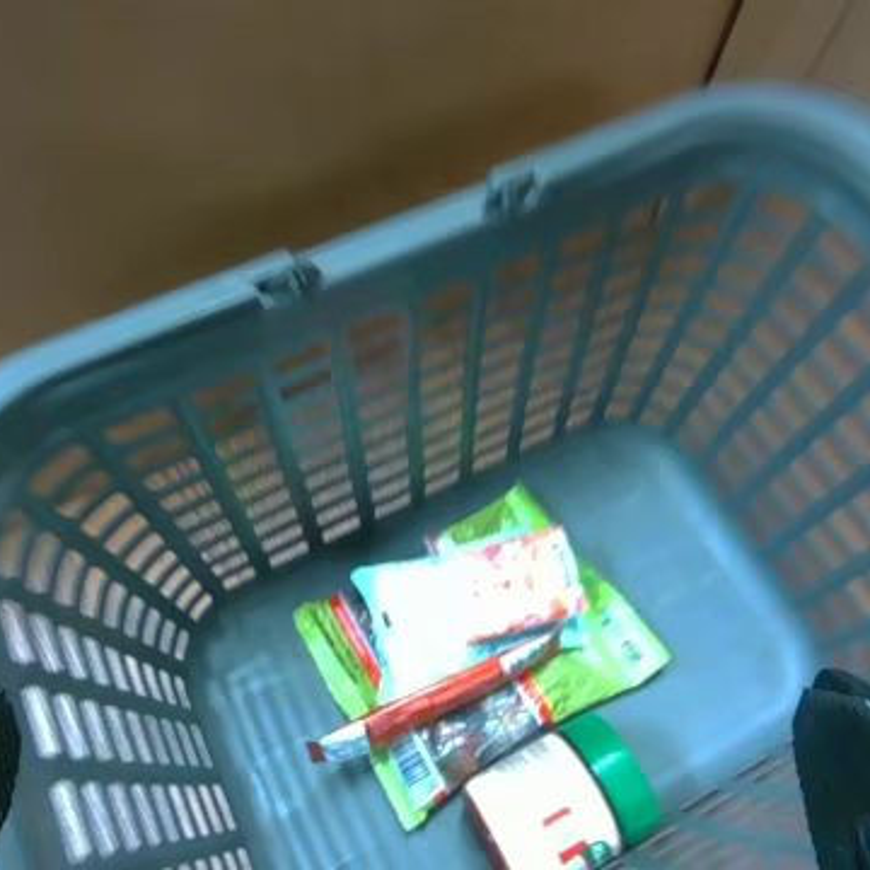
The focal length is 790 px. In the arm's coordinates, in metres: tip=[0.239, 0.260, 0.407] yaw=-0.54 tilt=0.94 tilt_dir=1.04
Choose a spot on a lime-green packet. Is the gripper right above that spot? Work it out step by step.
Lime-green packet: pixel (593, 673)
Going straight down, the gripper lands at: (410, 816)
Gap right in the picture: about 0.107 m
Gap up in the picture: about 0.078 m
Picture right, in the arm's axes = (cos(yaw), sin(yaw)) = (cos(-0.54), sin(-0.54)) = (0.858, -0.514)
Picture up, in the arm's axes = (-sin(yaw), cos(yaw)) = (0.514, 0.858)
Move = gap right * picture right + gap up * picture up = 0.107 * (0.858, -0.514) + 0.078 * (0.514, 0.858) = (0.132, 0.012) m
Target = tip + move = (0.239, 0.260) + (0.132, 0.012) = (0.371, 0.272) m
Length of the move = sqrt(0.132^2 + 0.012^2) = 0.133 m
Lined up (within 0.02 m)? 0.133 >= 0.02, so no
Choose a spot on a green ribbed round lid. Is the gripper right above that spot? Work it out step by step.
Green ribbed round lid: pixel (588, 733)
Going straight down, the gripper lands at: (410, 816)
Gap right in the picture: about 0.092 m
Gap up in the picture: about 0.039 m
Picture right, in the arm's axes = (cos(yaw), sin(yaw)) = (cos(-0.54), sin(-0.54)) = (0.858, -0.514)
Picture up, in the arm's axes = (-sin(yaw), cos(yaw)) = (0.514, 0.858)
Move = gap right * picture right + gap up * picture up = 0.092 * (0.858, -0.514) + 0.039 * (0.514, 0.858) = (0.099, -0.014) m
Target = tip + move = (0.239, 0.260) + (0.099, -0.014) = (0.338, 0.246) m
Length of the move = sqrt(0.099^2 + (-0.014)^2) = 0.100 m
Lined up (within 0.02 m)? 0.100 >= 0.02, so no
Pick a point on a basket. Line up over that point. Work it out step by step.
Basket: pixel (711, 329)
Going straight down, the gripper lands at: (410, 816)
Gap right in the picture: about 0.170 m
Gap up in the picture: about 0.251 m
Picture right, in the arm's axes = (cos(yaw), sin(yaw)) = (cos(-0.54), sin(-0.54)) = (0.858, -0.514)
Picture up, in the arm's axes = (-sin(yaw), cos(yaw)) = (0.514, 0.858)
Move = gap right * picture right + gap up * picture up = 0.170 * (0.858, -0.514) + 0.251 * (0.514, 0.858) = (0.275, 0.128) m
Target = tip + move = (0.239, 0.260) + (0.275, 0.128) = (0.514, 0.388) m
Length of the move = sqrt(0.275^2 + 0.128^2) = 0.303 m
Lined up before moving (within 0.02 m)? 0.303 >= 0.02, so no
